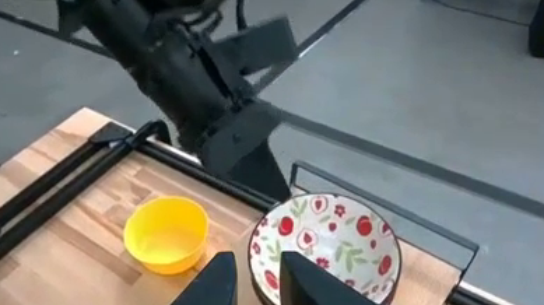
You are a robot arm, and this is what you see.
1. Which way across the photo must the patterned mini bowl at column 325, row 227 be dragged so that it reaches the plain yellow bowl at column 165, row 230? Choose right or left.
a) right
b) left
b)
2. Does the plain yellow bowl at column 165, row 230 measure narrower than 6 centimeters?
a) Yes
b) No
b)
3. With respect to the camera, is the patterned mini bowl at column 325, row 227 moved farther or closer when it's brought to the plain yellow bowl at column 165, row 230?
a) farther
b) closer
a)
